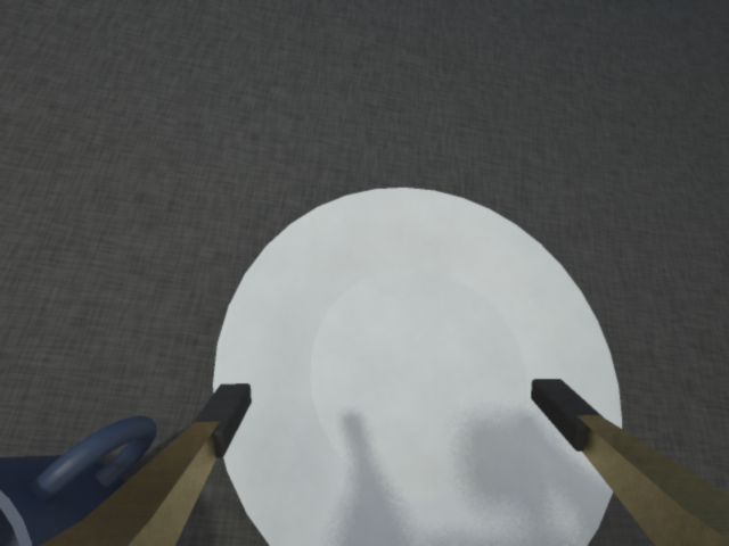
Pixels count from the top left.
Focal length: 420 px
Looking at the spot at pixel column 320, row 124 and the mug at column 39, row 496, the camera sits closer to the mug at column 39, row 496.
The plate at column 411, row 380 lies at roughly 28 cm from the camera.
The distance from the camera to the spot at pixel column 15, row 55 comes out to 32 cm.
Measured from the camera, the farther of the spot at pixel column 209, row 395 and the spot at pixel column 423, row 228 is the spot at pixel column 423, row 228.
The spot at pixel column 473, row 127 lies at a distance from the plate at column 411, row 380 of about 24 cm.
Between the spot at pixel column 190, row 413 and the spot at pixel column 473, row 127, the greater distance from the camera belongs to the spot at pixel column 473, row 127.
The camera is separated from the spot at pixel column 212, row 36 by 37 cm.
